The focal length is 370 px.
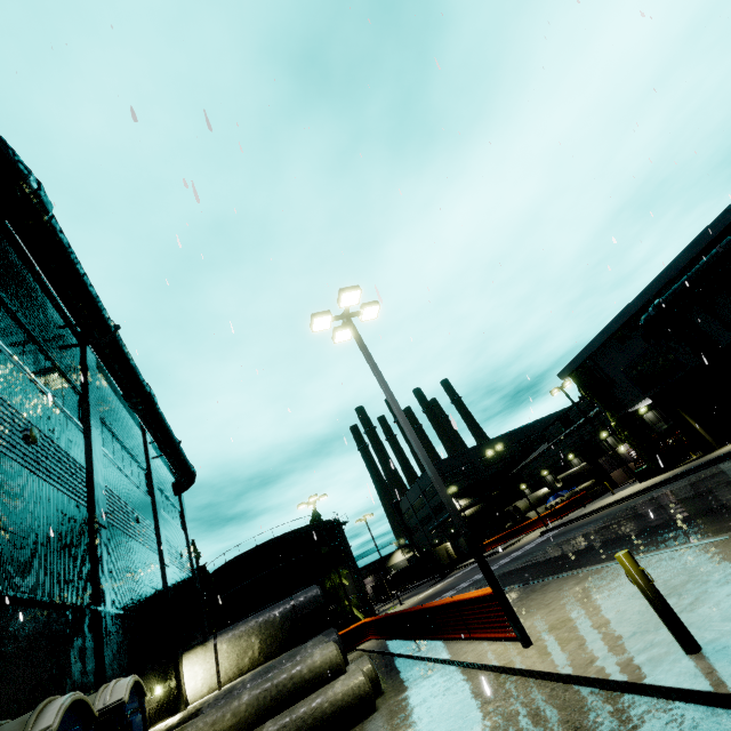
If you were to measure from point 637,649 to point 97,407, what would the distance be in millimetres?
17127

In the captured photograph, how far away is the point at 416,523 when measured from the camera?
73375 mm

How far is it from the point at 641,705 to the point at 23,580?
35.7 ft

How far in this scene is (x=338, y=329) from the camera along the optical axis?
1271cm

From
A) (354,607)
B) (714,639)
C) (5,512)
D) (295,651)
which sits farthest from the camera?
(354,607)

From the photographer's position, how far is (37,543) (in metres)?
8.41

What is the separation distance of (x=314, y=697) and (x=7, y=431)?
994 cm

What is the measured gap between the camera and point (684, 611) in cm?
559

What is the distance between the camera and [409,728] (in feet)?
23.6

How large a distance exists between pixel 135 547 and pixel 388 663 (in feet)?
36.4

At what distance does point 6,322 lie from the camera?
392 inches

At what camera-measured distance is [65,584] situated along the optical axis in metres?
9.11

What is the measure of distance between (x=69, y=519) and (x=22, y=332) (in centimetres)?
555

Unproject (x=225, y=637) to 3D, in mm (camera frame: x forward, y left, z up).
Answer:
(14391, 5509, -10726)

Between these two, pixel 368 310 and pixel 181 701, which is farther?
pixel 181 701

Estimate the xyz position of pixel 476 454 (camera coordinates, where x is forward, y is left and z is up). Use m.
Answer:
(64.75, -19.73, -15.68)

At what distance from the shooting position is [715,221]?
21156mm

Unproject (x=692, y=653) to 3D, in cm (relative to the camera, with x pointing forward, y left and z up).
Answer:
(446, -399, -352)

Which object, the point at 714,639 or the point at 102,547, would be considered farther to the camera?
the point at 102,547

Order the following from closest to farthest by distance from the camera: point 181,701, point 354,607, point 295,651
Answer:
point 295,651 < point 181,701 < point 354,607

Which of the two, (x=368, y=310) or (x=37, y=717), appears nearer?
(x=37, y=717)

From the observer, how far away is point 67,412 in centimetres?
1195

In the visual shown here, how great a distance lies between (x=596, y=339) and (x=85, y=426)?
33.2m
